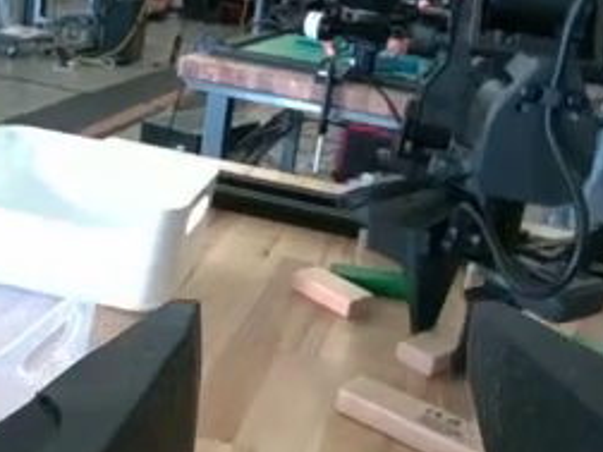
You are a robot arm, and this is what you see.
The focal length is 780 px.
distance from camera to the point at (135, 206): 67.8 cm.
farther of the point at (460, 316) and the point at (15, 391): The point at (460, 316).
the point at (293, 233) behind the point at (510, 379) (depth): 66.5 cm.
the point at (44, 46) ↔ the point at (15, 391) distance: 452.8 cm.
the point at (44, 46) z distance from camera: 457.9 cm.
